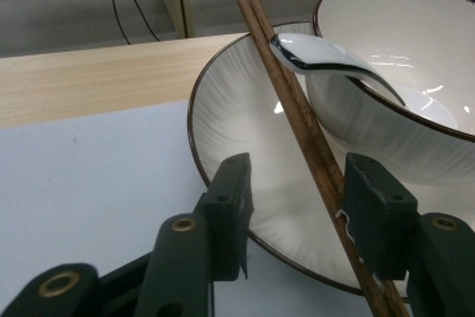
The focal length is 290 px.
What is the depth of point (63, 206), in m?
0.138
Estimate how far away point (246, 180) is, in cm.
8.6
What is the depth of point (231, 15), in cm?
132.8
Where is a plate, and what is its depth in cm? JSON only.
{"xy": [238, 122], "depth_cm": 16.5}
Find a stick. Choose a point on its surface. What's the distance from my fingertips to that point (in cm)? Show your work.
Where the fingertips would meet: pixel (294, 177), depth ≈ 11.4 cm
Stick: pixel (385, 303), depth ≈ 8.0 cm
Ahead = object depth − fingertip depth = 8.0 − 11.4 = -3.4 cm
Right of the fingertips ≈ 2.3 cm
Down from the fingertips ≈ 3.3 cm
Straight-line distance = √(ahead² + right² + down²) = √((-3.4)² + 2.3² + 3.3²) = 5.3 cm
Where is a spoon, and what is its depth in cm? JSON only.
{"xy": [310, 56], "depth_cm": 8.0}
